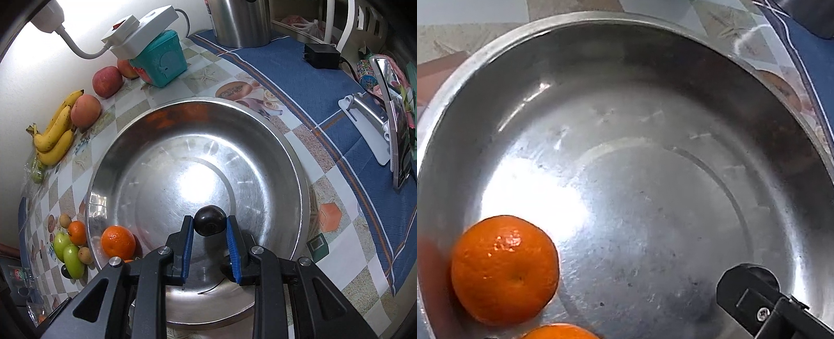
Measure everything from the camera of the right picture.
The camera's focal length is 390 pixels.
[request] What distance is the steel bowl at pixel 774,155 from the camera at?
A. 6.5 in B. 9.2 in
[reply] B. 9.2 in
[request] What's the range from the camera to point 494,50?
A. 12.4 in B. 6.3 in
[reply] B. 6.3 in
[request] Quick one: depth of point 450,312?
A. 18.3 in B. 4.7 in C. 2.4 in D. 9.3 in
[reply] B. 4.7 in
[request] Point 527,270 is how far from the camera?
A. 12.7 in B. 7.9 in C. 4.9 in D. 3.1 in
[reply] C. 4.9 in
